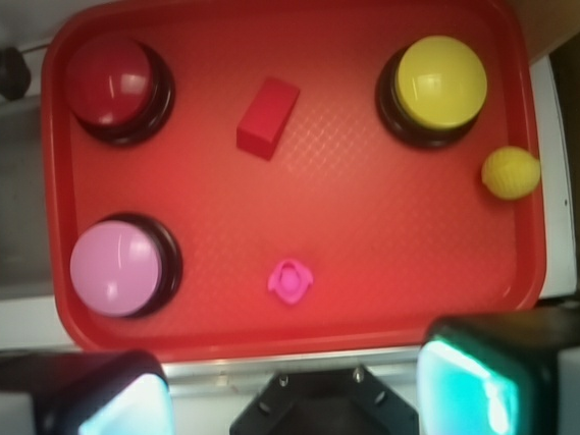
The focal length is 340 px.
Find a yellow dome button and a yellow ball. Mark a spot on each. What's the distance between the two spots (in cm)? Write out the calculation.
Yellow dome button: pixel (440, 82), depth: about 23.7 cm
Yellow ball: pixel (511, 170), depth: about 23.6 cm
Difference in the image plane: about 8.2 cm
Depth difference = 23.7 - 23.6 = 0.1 cm
Total distance = sqrt(difference in the image plane^2 + depth difference^2) = sqrt(8.2^2 + 0.1^2) = 8.2 cm
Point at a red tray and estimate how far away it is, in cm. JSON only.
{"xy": [404, 239], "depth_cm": 27.3}
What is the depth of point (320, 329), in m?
0.271
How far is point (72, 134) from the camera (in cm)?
26.7
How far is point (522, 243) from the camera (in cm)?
27.0
